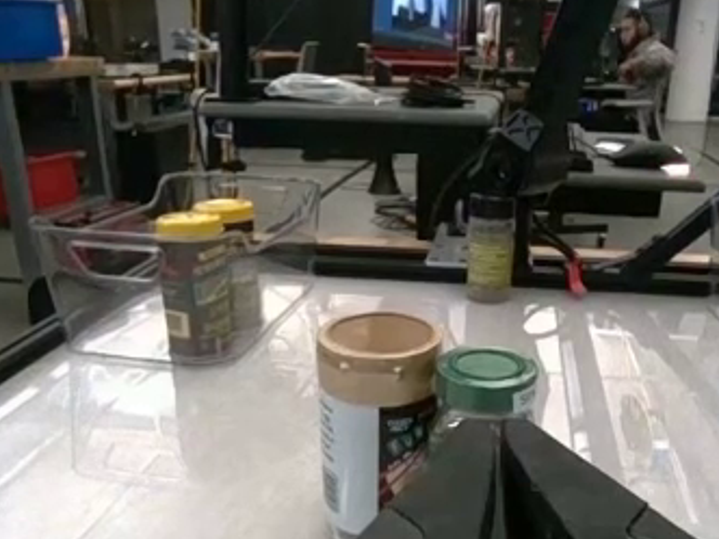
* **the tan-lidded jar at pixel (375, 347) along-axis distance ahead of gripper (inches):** 7.9
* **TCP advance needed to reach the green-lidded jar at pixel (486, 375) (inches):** 6.6
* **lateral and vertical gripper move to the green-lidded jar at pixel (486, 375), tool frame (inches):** right 0.4 and down 2.4
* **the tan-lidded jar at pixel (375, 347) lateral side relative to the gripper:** left
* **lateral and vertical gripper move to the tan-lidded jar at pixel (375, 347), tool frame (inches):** left 1.4 and down 2.5
